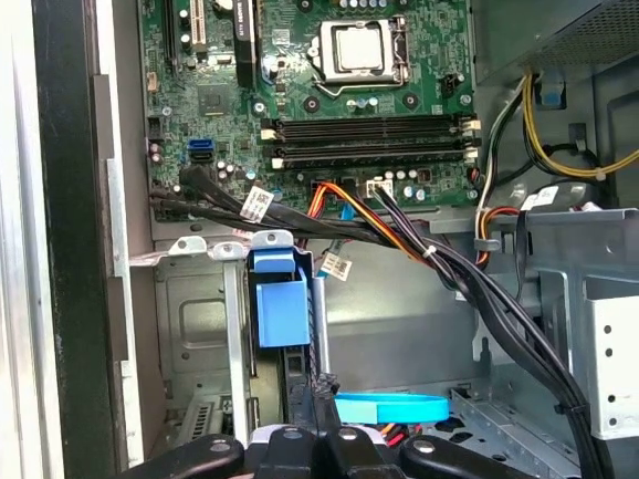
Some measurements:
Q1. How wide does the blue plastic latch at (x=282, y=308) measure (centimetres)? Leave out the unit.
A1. 2.2

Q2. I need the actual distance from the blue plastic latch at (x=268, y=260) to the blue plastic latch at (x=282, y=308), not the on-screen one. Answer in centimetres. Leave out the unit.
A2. 2.1

